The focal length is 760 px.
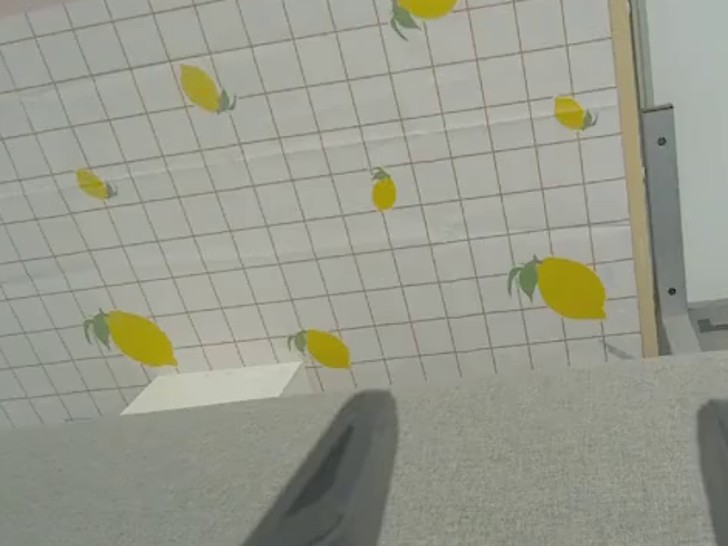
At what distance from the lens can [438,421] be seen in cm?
40.8

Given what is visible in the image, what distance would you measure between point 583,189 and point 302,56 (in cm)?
35.0

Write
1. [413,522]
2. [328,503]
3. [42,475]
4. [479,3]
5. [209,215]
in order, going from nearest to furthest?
[328,503] → [413,522] → [42,475] → [479,3] → [209,215]

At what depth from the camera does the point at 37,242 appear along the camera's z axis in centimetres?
109.4

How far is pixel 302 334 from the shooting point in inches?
41.31

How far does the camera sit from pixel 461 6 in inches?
32.92

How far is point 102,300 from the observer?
1.11 m

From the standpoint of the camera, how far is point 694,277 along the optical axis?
1055 millimetres

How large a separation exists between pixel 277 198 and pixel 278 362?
0.23 meters

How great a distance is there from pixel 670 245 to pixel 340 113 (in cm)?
48.4

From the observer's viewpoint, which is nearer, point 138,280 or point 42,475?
point 42,475

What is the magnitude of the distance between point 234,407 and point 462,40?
521 mm

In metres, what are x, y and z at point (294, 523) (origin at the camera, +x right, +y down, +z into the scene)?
(-0.007, 0.028, 0.084)

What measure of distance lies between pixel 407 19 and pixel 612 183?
0.950 ft

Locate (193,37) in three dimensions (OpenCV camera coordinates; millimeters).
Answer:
(-182, -260, 931)

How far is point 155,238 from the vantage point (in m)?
1.05

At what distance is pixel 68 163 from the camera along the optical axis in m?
1.04

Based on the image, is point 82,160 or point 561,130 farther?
point 82,160

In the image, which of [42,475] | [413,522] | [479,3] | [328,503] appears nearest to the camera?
[328,503]

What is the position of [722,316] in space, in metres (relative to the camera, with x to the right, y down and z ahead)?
(0.537, 0.062, 1.067)

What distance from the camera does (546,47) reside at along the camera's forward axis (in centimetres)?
82.4

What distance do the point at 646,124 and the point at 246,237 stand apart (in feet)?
1.76

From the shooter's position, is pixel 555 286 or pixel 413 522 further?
pixel 555 286
